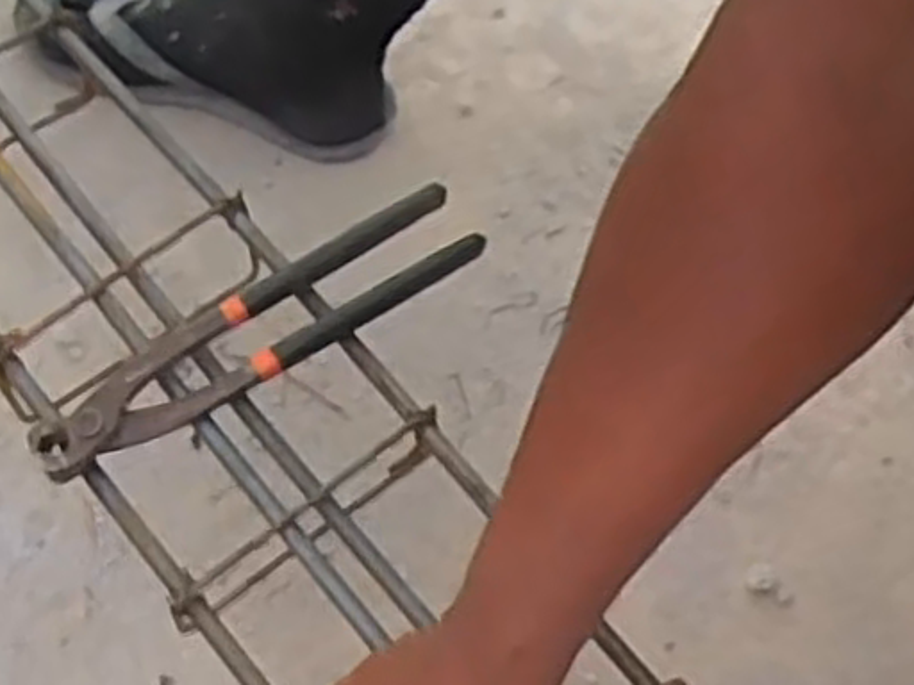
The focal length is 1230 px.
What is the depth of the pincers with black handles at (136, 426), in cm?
57.2
